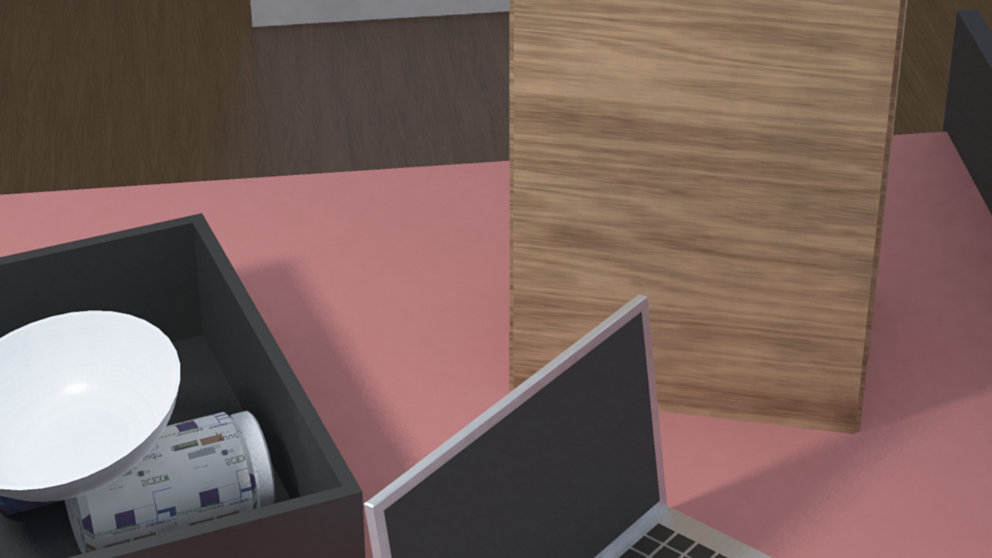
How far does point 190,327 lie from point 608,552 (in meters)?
0.459

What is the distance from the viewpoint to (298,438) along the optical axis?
1.829 metres

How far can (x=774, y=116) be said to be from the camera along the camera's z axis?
182.0 cm

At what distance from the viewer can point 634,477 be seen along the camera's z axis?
6.020ft

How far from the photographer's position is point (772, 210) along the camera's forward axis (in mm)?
1868

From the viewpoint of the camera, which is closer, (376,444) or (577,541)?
(577,541)

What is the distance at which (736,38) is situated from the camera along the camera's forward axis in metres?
1.789

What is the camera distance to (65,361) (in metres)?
1.853

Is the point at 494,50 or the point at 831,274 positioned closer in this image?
the point at 831,274

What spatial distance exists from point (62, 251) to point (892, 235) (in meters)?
0.763

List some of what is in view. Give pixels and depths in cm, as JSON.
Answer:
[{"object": "bowl", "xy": [81, 402], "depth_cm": 184.6}]

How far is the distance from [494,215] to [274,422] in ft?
1.406

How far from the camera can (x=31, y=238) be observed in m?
2.217

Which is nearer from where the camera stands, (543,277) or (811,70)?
(811,70)

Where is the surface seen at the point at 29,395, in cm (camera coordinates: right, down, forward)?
(-35.9, 9.0, 184.5)

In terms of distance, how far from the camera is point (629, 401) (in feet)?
5.920

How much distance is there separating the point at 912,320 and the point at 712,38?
0.432 m

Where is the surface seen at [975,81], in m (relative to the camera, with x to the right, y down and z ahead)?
(0.453, -0.187, 2.266)
